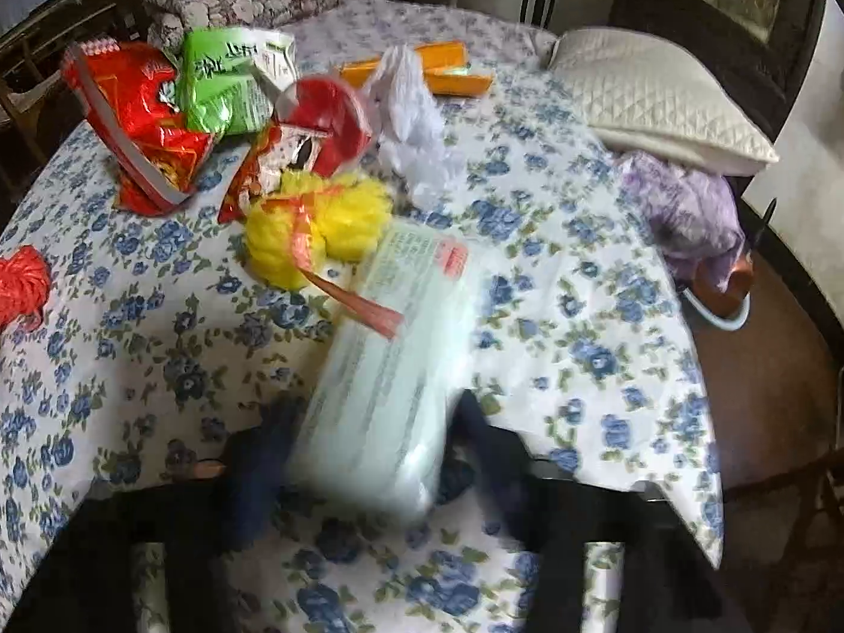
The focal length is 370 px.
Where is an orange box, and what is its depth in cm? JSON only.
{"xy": [436, 72], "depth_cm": 21.5}
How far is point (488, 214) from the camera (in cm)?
16.8
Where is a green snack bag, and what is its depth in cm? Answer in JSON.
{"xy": [232, 77], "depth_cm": 16.2}
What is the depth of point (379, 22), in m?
0.88
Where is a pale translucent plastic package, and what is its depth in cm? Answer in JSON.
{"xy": [393, 370], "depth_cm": 10.9}
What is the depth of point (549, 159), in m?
0.19
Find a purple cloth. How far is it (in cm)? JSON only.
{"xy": [687, 210], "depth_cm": 28.5}
